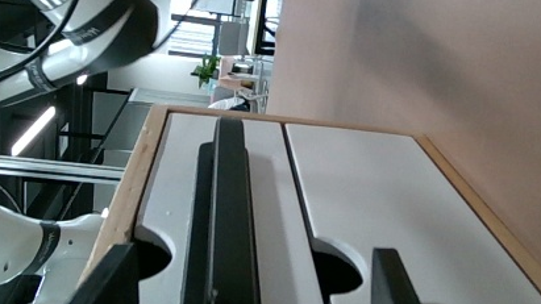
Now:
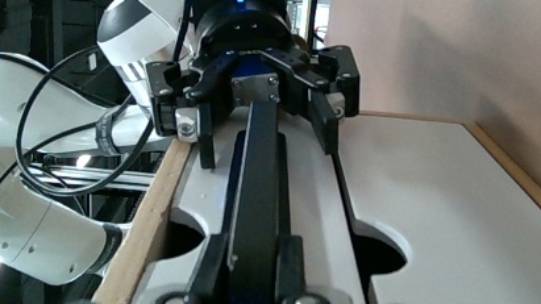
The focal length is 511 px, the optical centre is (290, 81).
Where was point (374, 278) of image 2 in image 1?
[333, 298]
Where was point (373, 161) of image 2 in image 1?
[330, 175]
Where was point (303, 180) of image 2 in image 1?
[265, 198]
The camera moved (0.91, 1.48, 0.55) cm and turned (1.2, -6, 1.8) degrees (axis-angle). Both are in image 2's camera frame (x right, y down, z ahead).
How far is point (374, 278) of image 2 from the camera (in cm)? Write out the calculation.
Same point in image 1: (333, 298)
Lens distortion: small
With the camera's turn undone = (333, 298) rotated by (-1.2, 6, -1.8) degrees = (395, 312)
Parallax in y = 312 - 278 = 34 px
Pixels from centre = 312 - 81 = 231 px
Depth = (focal length × move down - pixels from centre × move ahead) / parallax = (511 × 1.48 - 231 × 0.55) / 34 = (756.28 - 127.05) / 34 = 629.23 / 34 = 18.5 cm
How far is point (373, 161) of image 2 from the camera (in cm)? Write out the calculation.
Same point in image 1: (330, 175)
Lens distortion: small
With the camera's turn undone = (330, 175) rotated by (-1.2, 6, -1.8) degrees = (388, 185)
Parallax in y = 185 - 161 = 24 px
Pixels from centre = 185 - 81 = 104 px
Depth = (focal length × move down - pixels from centre × move ahead) / parallax = (511 × 1.48 - 104 × 0.55) / 24 = (756.28 - 57.2) / 24 = 699.08 / 24 = 29.1 cm
